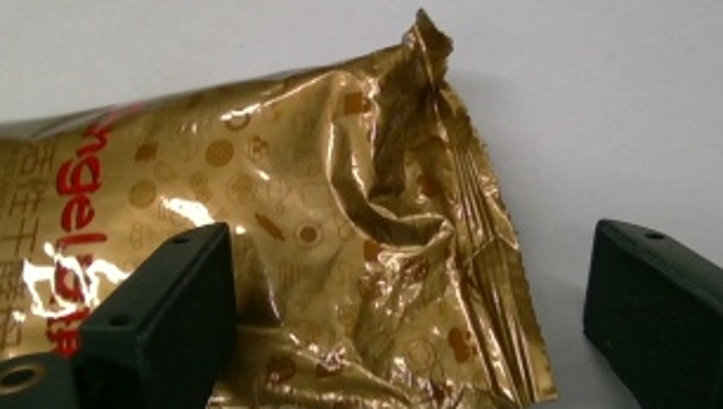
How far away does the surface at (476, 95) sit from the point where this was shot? Approximately 151 mm.
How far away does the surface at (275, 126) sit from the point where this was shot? Approximately 115 mm.
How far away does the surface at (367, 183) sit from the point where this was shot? Approximately 107 mm.
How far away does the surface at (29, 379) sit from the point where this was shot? Approximately 62 mm.
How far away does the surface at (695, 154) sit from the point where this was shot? Approximately 126 mm.
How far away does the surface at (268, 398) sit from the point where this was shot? Approximately 101 mm.
